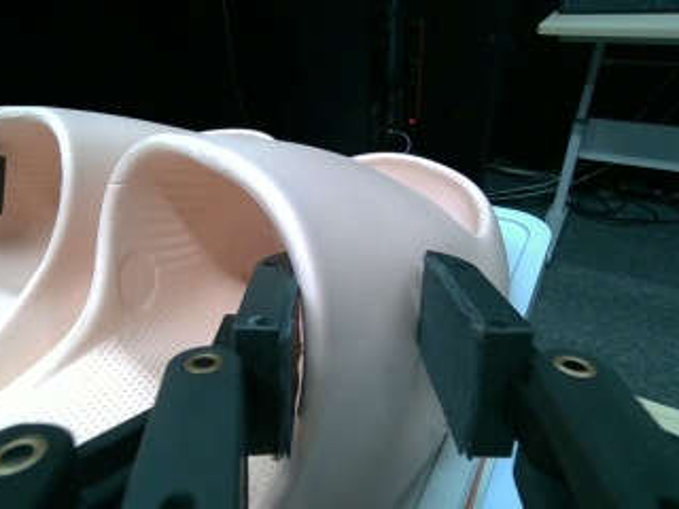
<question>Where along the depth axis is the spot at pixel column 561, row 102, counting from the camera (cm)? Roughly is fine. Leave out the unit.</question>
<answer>185</answer>
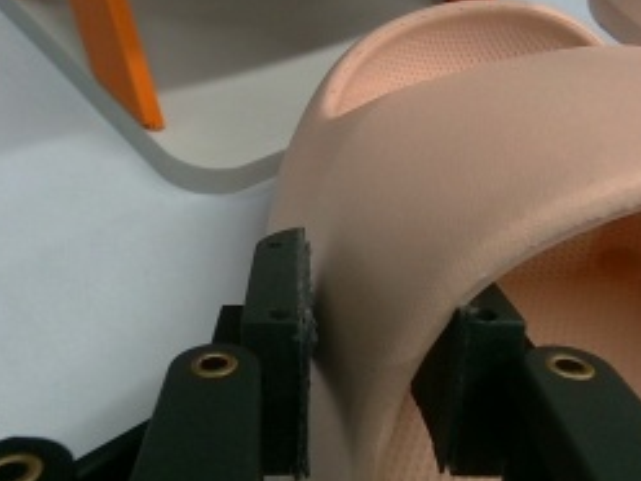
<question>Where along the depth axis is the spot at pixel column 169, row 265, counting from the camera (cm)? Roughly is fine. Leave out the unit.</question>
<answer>17</answer>
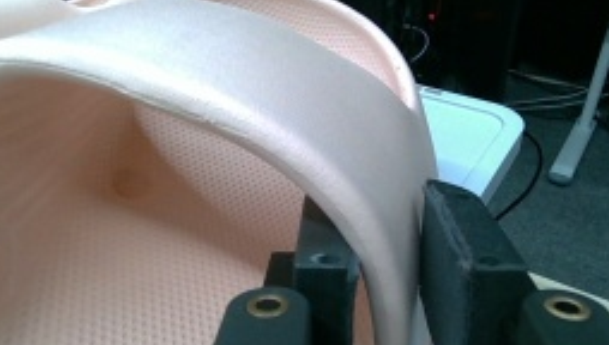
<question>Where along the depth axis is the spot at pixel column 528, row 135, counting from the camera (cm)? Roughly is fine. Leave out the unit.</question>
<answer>182</answer>
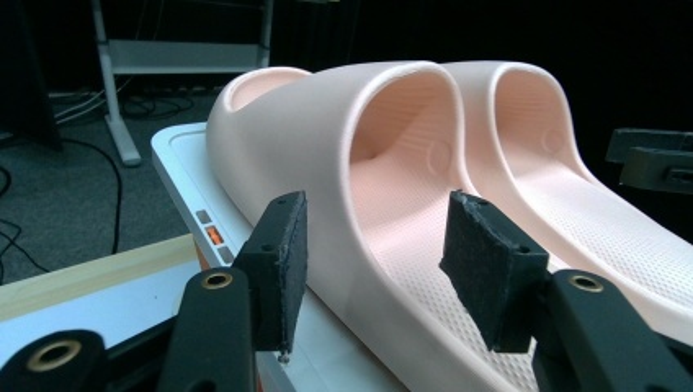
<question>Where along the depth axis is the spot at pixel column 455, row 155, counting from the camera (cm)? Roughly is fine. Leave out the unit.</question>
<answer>17</answer>
